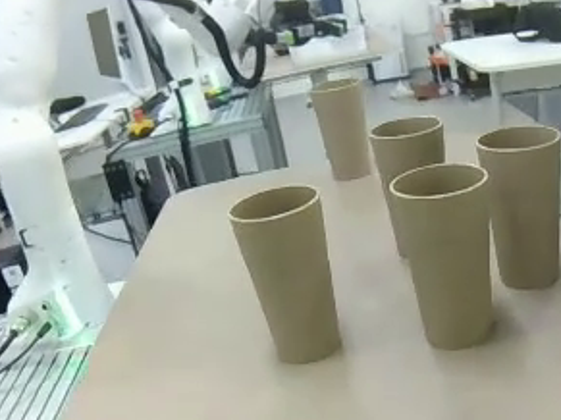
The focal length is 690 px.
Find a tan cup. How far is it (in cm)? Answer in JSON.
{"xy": [276, 222], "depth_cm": 60.4}
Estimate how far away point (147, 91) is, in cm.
344.7
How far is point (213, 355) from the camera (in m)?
0.73
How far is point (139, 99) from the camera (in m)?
3.26
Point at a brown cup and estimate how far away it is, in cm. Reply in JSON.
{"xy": [519, 157], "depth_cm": 65.0}
